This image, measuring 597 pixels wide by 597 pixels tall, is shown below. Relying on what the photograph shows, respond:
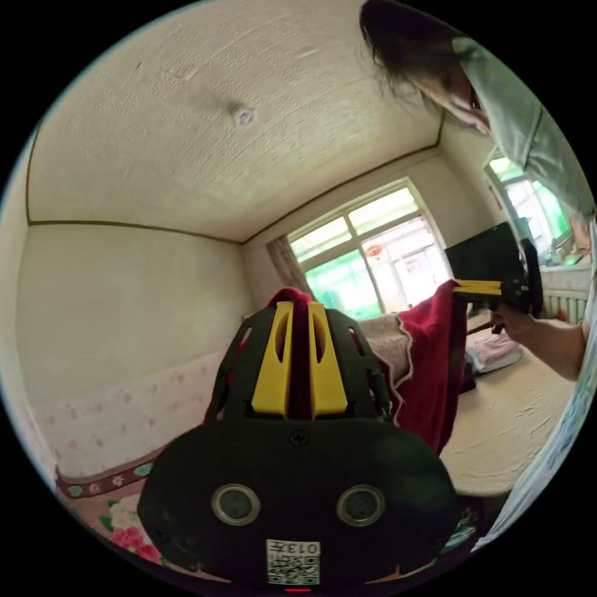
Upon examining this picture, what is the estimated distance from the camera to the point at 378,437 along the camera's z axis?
4.4 cm

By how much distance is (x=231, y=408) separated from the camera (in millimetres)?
59

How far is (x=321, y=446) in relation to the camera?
0.143 feet

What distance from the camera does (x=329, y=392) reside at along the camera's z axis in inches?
2.65

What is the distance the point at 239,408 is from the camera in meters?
0.060

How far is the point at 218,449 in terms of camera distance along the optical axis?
0.133ft

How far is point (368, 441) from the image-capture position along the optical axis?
0.044m

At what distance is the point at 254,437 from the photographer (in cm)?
4.5

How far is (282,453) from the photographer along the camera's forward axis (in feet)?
0.137
